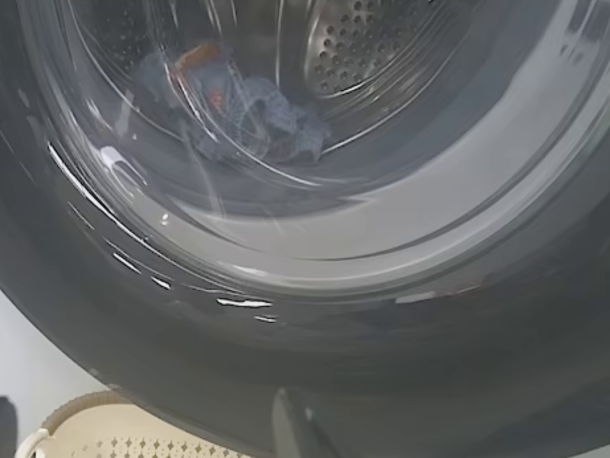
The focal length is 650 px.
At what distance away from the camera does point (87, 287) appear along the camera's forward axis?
390 mm

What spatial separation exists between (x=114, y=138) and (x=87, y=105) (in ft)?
0.087

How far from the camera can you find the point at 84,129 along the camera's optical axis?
397 mm

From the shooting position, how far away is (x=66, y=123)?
1.280ft

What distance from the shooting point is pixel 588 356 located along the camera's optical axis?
311 mm

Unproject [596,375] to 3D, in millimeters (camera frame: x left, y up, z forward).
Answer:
(-125, -65, 305)

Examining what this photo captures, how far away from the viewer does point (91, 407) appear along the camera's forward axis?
0.473 m

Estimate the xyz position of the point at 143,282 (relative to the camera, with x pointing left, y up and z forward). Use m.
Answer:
(0.100, -0.033, 0.393)

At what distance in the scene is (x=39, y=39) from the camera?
1.225ft

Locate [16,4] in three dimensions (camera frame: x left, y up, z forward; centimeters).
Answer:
(16.5, 13.1, 35.9)

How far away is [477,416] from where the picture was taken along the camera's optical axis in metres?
0.328

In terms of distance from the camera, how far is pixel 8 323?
0.459 m

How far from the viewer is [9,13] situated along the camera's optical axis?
357 millimetres

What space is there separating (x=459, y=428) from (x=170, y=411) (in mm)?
165
